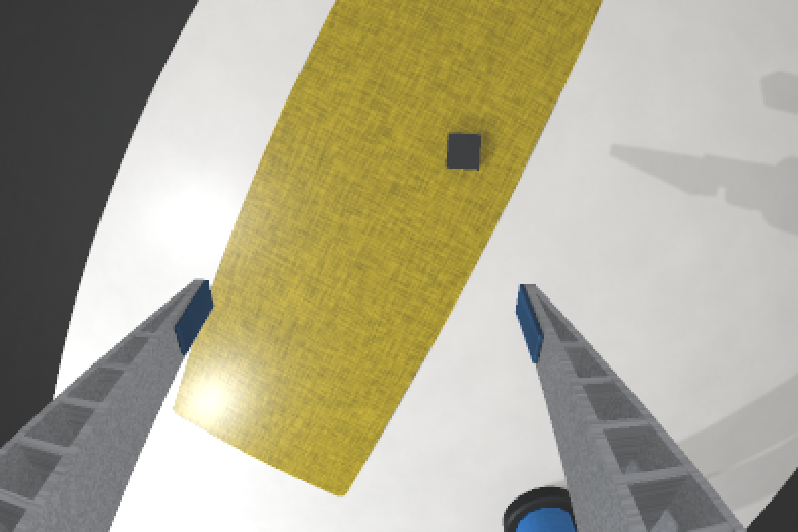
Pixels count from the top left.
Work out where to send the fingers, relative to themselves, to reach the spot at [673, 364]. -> 29.3 cm right / 23.0 cm down / 23.0 cm forward
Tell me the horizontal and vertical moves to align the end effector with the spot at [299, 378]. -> 8.7 cm left / 25.4 cm down
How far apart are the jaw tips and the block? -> 29.2 cm
